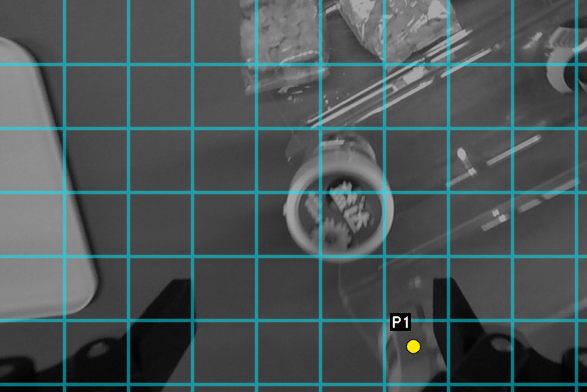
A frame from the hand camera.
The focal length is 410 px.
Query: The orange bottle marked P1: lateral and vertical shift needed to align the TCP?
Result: right 45mm; down 57mm
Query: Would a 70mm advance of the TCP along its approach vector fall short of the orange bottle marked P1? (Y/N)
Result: N
